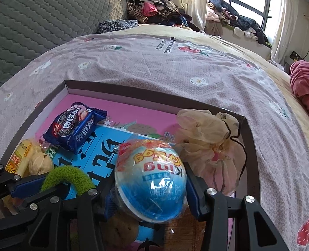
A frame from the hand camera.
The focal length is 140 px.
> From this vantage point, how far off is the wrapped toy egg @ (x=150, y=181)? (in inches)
around 2.8 inches
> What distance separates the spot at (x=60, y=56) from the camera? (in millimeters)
around 350 millimeters
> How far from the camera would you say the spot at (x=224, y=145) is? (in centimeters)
around 11.3 centimeters
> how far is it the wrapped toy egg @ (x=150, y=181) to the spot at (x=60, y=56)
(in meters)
around 0.516 meters
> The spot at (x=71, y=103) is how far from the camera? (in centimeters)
around 19.6 centimeters
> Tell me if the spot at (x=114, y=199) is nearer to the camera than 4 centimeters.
no
